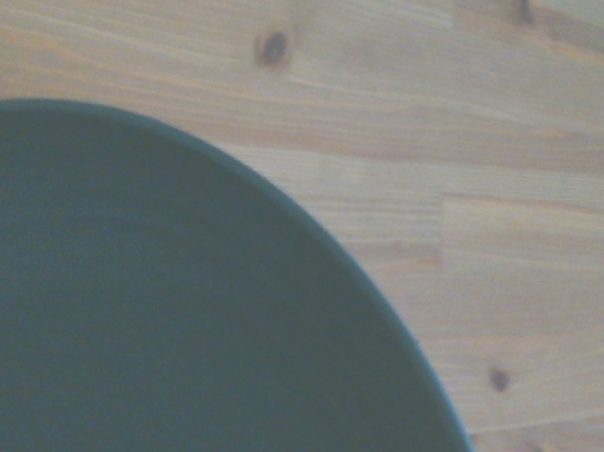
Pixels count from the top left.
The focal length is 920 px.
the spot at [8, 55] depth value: 36.5 centimetres
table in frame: Yes
